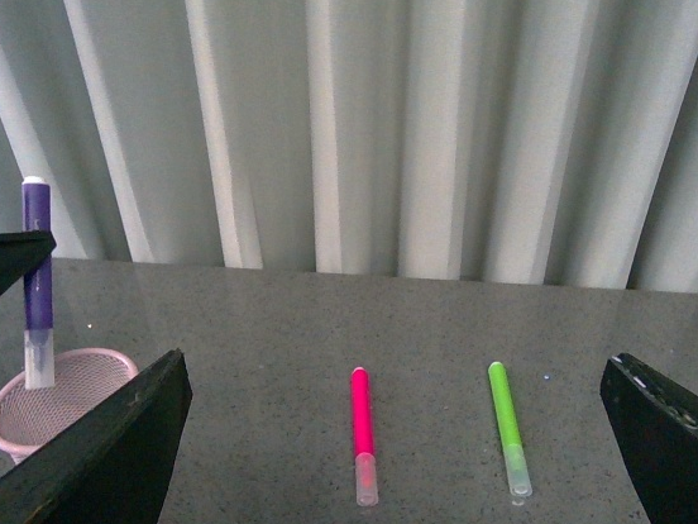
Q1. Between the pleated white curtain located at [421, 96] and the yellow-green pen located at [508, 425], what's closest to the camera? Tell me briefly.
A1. It's the yellow-green pen.

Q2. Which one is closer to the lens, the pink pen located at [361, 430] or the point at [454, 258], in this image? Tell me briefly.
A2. The pink pen located at [361, 430].

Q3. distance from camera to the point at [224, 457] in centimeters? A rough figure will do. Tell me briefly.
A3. Around 41 centimeters.

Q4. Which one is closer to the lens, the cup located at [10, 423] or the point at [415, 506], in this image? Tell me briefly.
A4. The cup located at [10, 423] is in front.

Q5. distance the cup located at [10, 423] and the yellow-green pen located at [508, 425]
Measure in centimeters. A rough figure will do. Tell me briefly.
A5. Close to 36 centimeters.

